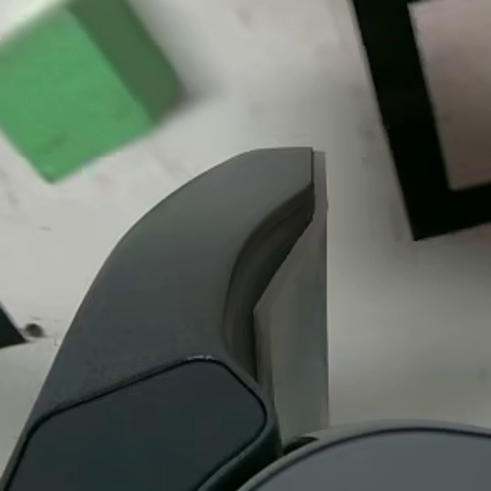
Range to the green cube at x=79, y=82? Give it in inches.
7.4 in or so.
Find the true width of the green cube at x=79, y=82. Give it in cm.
Approximately 5.4 cm.
